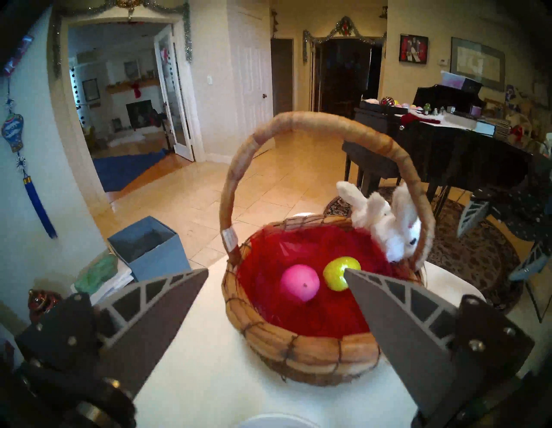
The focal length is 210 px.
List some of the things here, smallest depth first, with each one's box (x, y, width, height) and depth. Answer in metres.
1. wicker basket: [220, 112, 215, 274], 0.159 m
2. pink plastic egg: [281, 264, 39, 38], 0.209 m
3. white plush bunny: [337, 181, 84, 81], 0.231 m
4. green cloth: [74, 253, 44, 42], 0.977 m
5. blue-gray box: [107, 216, 84, 65], 1.297 m
6. framed picture: [399, 34, 29, 30], 1.943 m
7. blue rug: [93, 150, 72, 42], 3.017 m
8. framed picture: [82, 78, 18, 24], 3.511 m
9. framed picture: [124, 60, 16, 21], 3.632 m
10. framed picture: [111, 118, 12, 14], 4.198 m

